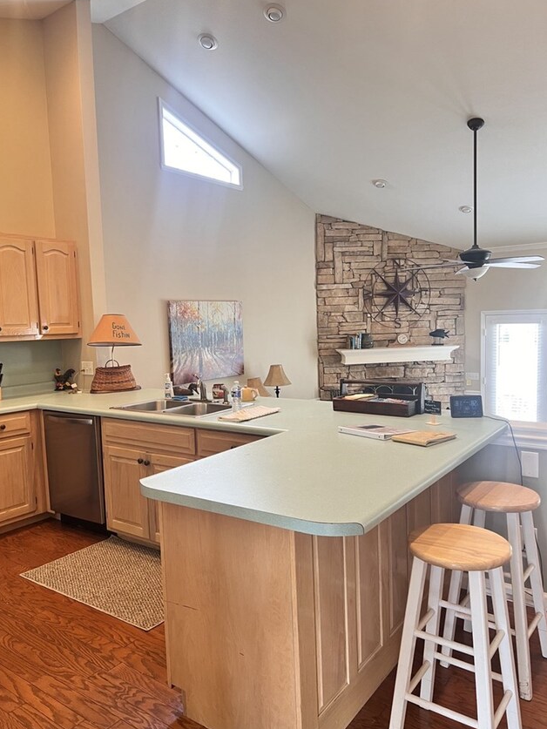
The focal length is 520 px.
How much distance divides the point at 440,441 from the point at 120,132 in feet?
13.0

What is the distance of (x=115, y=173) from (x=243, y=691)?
4.17 m

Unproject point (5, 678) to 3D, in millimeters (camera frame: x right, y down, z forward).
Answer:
(-1058, 1239, 2067)

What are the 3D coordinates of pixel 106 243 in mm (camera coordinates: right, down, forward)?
(-1426, -1035, 4476)

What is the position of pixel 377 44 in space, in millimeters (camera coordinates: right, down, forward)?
(751, -2308, 3786)

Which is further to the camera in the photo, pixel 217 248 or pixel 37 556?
pixel 217 248

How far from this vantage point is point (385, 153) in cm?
516

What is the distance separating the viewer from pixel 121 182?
4.61 meters

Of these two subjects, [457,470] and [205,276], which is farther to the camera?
[205,276]

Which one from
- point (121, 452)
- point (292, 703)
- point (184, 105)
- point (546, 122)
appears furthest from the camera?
point (184, 105)

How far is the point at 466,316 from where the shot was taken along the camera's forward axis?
7.34 metres

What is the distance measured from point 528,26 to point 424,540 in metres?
3.38

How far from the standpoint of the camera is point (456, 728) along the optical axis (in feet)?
5.82

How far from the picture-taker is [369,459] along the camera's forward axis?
1.94 metres

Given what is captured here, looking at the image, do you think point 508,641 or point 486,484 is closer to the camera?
point 508,641

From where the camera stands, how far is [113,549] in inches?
130

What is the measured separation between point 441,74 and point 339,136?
133cm

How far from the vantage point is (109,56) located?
4523mm

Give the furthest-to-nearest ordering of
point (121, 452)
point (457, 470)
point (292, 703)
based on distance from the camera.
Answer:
1. point (121, 452)
2. point (457, 470)
3. point (292, 703)

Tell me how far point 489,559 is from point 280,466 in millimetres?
728

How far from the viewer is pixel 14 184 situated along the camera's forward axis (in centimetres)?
417

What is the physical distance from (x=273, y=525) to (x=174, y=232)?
421 cm

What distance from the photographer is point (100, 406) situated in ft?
11.4
